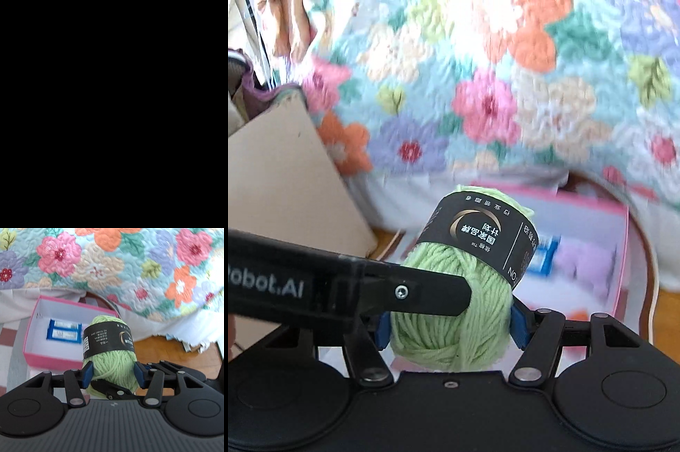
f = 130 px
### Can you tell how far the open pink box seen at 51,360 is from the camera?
The distance between the camera and the open pink box seen at 51,360 comes out to 11.7 inches.

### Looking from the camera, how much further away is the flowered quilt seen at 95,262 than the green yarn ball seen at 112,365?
The extra depth of the flowered quilt seen at 95,262 over the green yarn ball seen at 112,365 is 6.6 inches.

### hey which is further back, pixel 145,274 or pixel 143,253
In terms of distance to the camera, between pixel 145,274 and pixel 143,253 the larger belongs to pixel 145,274.

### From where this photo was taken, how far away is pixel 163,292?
The photo places pixel 163,292 at a depth of 14.4 inches.

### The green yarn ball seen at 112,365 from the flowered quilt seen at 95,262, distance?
A string stretched from the green yarn ball seen at 112,365 to the flowered quilt seen at 95,262 would measure 11.7 inches.

